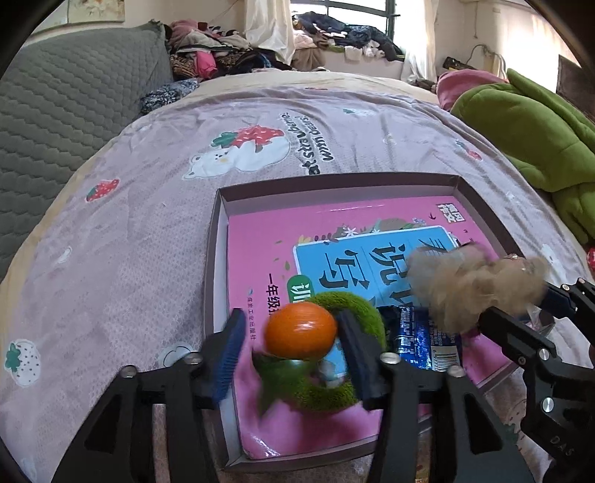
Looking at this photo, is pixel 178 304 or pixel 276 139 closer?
pixel 178 304

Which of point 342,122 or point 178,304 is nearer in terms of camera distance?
point 178,304

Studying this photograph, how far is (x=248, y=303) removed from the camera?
0.168 meters

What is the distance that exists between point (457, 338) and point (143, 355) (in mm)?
222

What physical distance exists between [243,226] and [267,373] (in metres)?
0.136

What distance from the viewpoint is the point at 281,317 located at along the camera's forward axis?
0.105 metres

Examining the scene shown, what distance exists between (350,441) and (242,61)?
1844 mm

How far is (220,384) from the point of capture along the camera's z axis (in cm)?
7.4

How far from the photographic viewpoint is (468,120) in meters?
0.441

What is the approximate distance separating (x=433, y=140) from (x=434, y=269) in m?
0.399

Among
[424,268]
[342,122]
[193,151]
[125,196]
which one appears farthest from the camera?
[342,122]

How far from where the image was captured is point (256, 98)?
1.667 feet

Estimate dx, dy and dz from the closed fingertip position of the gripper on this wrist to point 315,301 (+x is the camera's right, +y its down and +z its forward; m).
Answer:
(0.015, -0.003, 0.022)

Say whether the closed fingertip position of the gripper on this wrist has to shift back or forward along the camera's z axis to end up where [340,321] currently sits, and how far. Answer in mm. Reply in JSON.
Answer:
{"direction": "back", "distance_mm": 25}

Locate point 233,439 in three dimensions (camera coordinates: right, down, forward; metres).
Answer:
(-0.035, 0.109, 0.099)

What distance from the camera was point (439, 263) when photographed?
11.1cm

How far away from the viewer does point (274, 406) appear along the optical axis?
0.399ft

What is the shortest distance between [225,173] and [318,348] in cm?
24.8

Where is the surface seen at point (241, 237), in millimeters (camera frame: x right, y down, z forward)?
(-48, -16, 208)

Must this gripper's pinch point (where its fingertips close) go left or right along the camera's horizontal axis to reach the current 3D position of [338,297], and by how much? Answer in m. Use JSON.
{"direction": "right", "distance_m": 0.031}

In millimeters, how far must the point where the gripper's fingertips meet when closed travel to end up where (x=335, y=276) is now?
64

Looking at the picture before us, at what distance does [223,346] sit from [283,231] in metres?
0.139

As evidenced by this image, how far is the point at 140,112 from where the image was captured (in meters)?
0.700

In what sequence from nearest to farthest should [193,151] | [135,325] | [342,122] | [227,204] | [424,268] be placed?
[424,268], [135,325], [227,204], [193,151], [342,122]

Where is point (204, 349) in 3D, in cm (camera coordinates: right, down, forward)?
(-3.9, 4.1, 8.8)

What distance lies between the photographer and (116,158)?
0.342 m

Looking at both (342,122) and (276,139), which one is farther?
(342,122)
